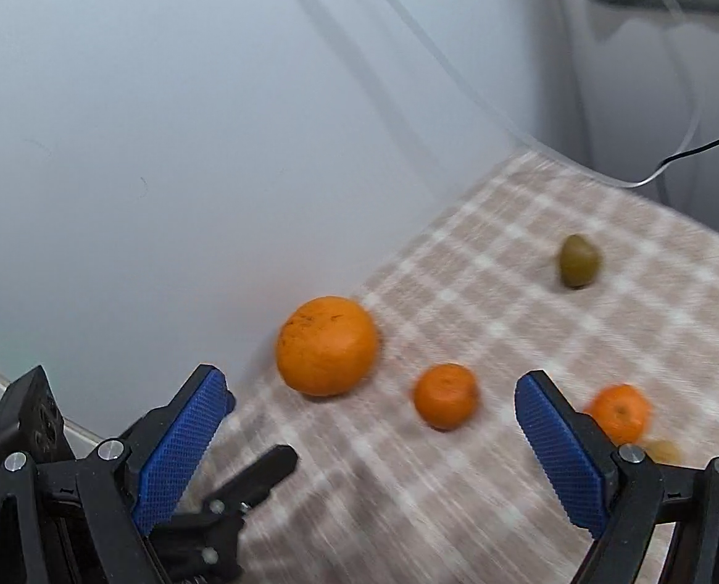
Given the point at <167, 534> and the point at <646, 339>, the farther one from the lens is the point at <646, 339>.
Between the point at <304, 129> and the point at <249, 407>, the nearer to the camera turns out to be the point at <304, 129>.
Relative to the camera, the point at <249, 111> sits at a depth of 8.4 inches.
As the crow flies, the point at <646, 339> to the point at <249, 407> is 11.4 inches.
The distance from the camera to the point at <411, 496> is 7.6 inches.
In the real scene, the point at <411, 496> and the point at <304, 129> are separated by 9.4 inches, point to point.
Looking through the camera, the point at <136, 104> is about 6.9 inches away.
